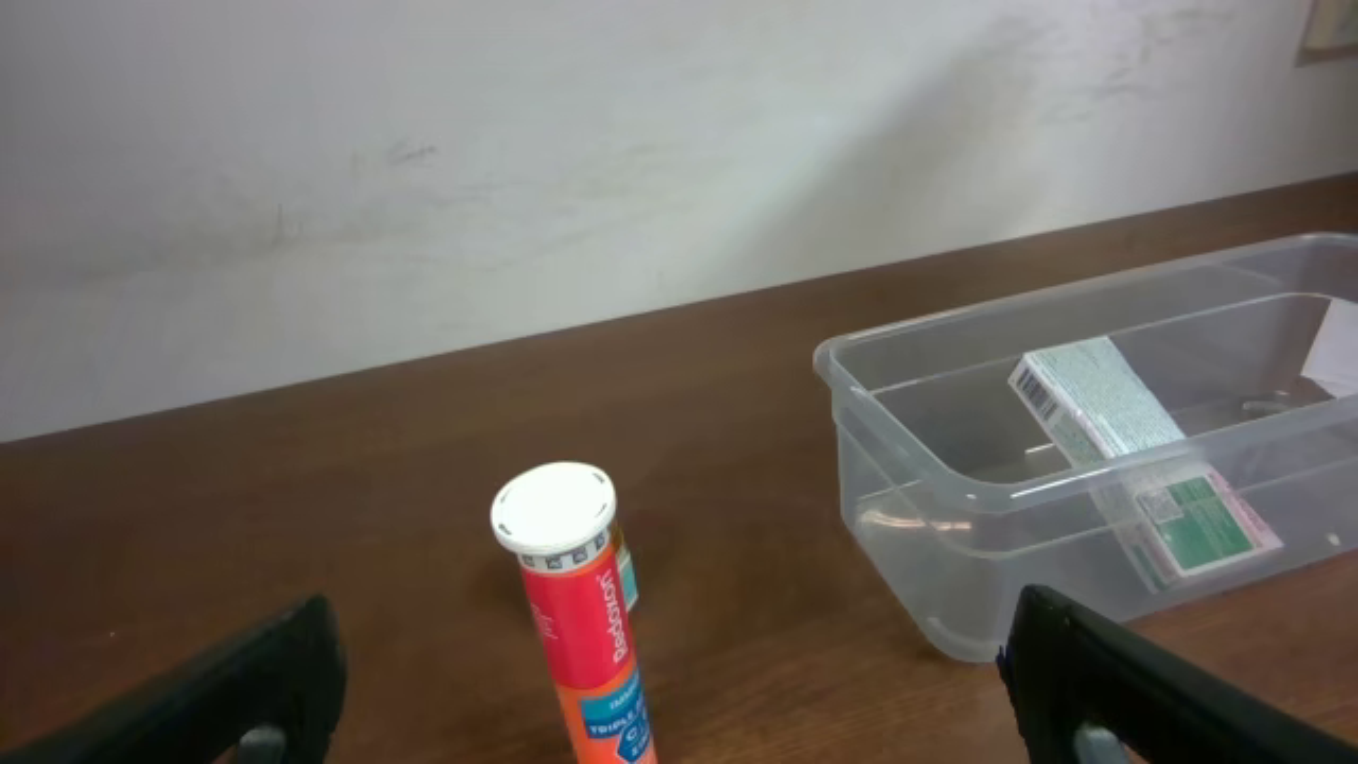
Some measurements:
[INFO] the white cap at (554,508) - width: 3.2 centimeters.
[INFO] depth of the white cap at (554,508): 18.3 centimeters.
